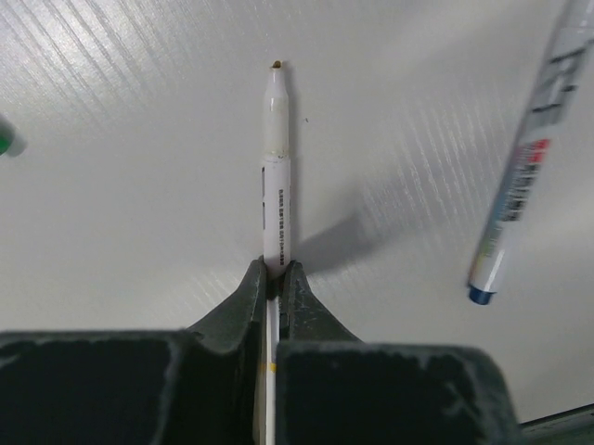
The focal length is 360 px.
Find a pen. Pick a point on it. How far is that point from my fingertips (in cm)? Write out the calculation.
Where the fingertips would meet: at (299, 270), depth ≈ 14.9 cm
Pen: at (555, 87), depth ≈ 11.6 cm
Ahead = object depth - fingertip depth = 11.6 - 14.9 = -3.3 cm
Right of the fingertips ≈ 8.3 cm
Down from the fingertips ≈ -6.3 cm
Distance = √(ahead² + right² + down²) = √((-3.3)² + 8.3² + (-6.3)²) = 10.9 cm
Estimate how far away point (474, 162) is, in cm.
12.8
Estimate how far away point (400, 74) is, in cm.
11.5
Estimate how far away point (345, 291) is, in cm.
15.4
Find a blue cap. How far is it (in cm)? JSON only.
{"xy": [481, 297], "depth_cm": 15.1}
